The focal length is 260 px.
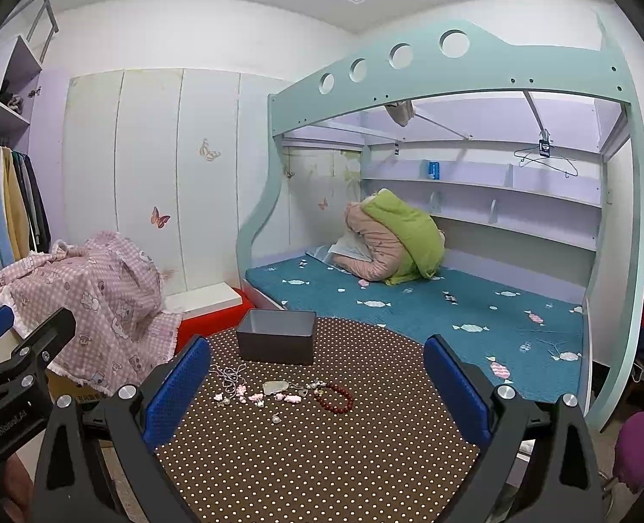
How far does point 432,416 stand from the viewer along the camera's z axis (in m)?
0.324

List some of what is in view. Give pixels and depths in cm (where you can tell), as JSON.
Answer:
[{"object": "pale pendant", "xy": [276, 387], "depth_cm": 40.0}, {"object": "teal mattress", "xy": [445, 309], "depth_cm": 121.5}, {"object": "purple stool", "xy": [638, 445]}, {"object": "red bead bracelet", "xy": [335, 397]}, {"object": "dark open box", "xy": [276, 341], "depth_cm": 45.5}, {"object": "silver chain", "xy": [228, 375]}]

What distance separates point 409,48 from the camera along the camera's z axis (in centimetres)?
76.2

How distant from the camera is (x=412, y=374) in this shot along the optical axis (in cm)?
42.7

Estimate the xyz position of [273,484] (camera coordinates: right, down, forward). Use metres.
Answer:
(-0.057, 0.270, 0.230)

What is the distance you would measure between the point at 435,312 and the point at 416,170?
45.12 inches

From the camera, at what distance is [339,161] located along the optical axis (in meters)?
2.066

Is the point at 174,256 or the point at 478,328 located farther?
the point at 174,256

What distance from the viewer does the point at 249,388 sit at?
40.4cm

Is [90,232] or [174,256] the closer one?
[90,232]

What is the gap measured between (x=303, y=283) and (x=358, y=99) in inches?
41.97

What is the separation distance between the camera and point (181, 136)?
1306mm

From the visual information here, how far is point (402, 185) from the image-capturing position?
6.387 feet

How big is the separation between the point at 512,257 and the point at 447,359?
1748mm

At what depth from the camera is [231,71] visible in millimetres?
1354

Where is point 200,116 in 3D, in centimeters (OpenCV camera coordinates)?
(-75.0, -91.0, 133.7)

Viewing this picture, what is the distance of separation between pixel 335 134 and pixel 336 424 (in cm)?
201.4

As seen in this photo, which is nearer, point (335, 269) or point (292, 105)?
point (292, 105)
